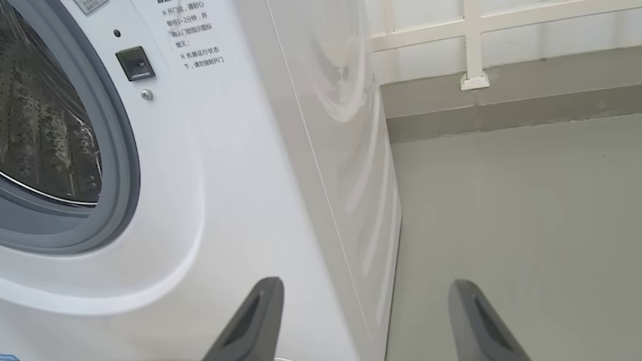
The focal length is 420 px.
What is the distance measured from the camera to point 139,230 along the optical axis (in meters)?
0.41

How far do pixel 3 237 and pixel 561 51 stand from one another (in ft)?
3.81

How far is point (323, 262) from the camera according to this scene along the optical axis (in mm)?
350

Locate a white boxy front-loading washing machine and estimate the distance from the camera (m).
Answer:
[251, 171], 0.314 m

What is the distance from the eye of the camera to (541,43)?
1020 millimetres

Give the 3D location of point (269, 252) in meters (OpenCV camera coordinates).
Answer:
(-0.043, 0.062, 0.354)

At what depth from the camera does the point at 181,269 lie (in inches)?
15.81

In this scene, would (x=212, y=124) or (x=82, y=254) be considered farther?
(x=82, y=254)

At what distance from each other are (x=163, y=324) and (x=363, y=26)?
44.3 cm

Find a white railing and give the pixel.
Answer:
(472, 2)

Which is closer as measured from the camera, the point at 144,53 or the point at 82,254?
the point at 144,53

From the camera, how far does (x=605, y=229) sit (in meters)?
0.62

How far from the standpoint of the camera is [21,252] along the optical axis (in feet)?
1.55

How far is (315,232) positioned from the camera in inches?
13.32

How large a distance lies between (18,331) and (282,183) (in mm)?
468

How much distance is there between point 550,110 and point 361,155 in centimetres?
61.9

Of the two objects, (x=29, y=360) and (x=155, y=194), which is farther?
(x=29, y=360)

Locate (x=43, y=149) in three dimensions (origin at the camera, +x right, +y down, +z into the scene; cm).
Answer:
(-38.4, -4.1, 61.0)

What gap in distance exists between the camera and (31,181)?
1.769ft
